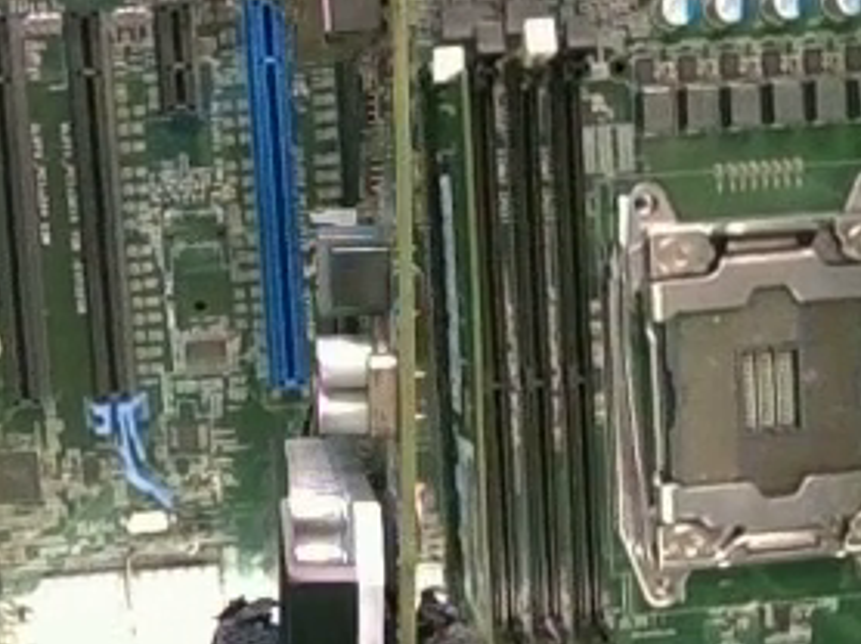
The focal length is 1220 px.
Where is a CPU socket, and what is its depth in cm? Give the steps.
Location: (763, 335)
Edge pixels: (756, 221), (776, 561)
Apparent span = sqrt((776 - 756)^2 + (561 - 221)^2) = 341 px
True span: about 8.5 cm
Depth = focal length * true span / apparent span = 1220 * 8.5 / 341 = 30.4 cm
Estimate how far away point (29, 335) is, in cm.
29.1
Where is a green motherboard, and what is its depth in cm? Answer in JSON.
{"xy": [763, 17], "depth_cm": 29.4}
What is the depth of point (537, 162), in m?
0.292
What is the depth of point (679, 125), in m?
0.294
